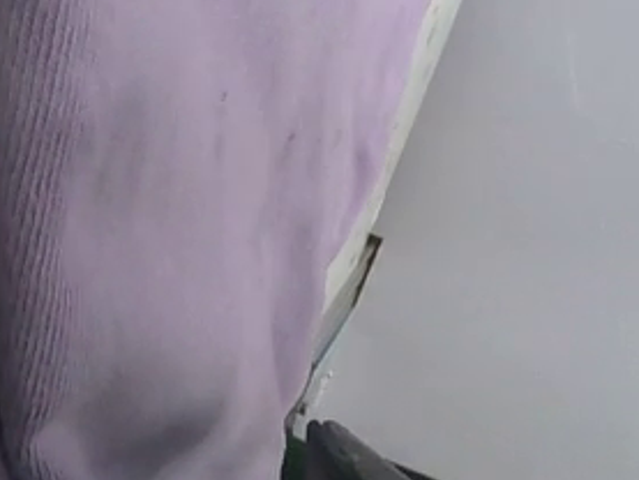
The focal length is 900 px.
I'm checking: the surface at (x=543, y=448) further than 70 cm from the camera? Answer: Yes
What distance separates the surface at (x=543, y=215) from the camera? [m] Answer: Roughly 0.775 m
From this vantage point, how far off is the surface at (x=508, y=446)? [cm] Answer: Roughly 86.7 cm
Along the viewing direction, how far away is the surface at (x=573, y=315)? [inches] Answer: Roughly 31.6 in
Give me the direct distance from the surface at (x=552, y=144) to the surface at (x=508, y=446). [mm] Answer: Roughly 293 mm
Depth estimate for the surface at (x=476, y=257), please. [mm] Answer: Roughly 805 mm
